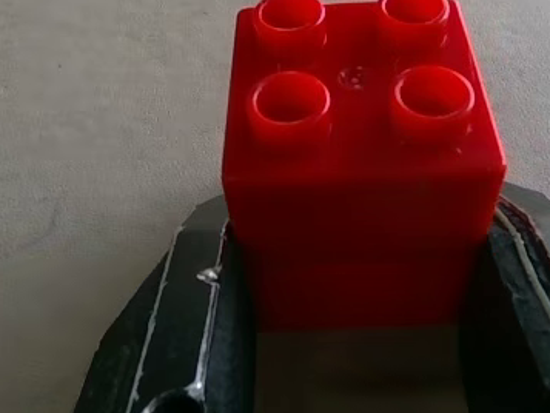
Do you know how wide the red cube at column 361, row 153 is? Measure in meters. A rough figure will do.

About 0.03 m across.

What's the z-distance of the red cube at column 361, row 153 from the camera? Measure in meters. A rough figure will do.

Maybe 0.07 m.

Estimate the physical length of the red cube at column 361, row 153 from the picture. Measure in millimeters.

Roughly 45 mm at its longest.

